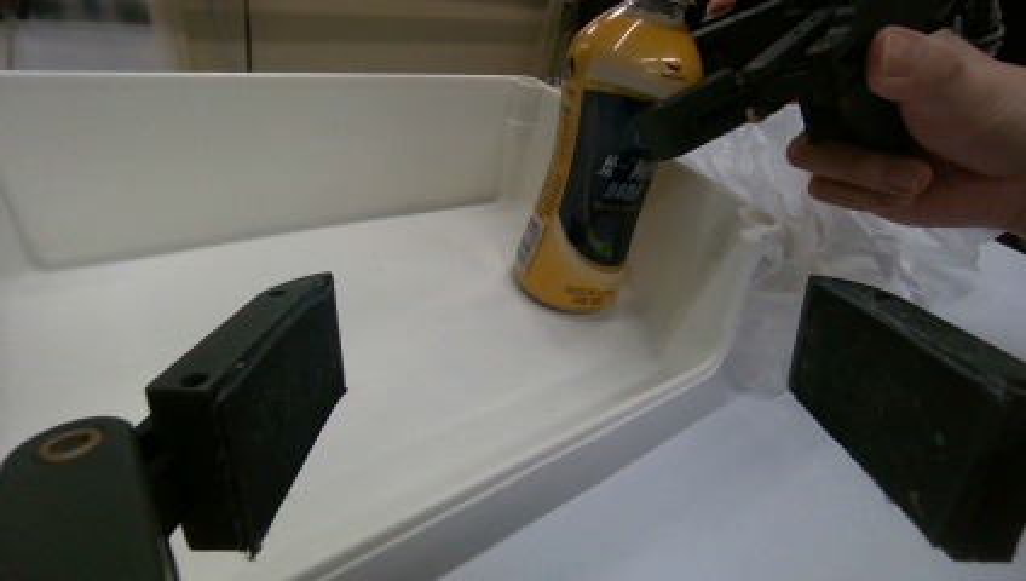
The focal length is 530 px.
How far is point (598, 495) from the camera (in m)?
0.199
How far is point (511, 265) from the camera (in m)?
0.304
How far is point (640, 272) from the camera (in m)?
0.294
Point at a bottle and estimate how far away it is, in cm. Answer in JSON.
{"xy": [632, 59], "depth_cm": 21.1}
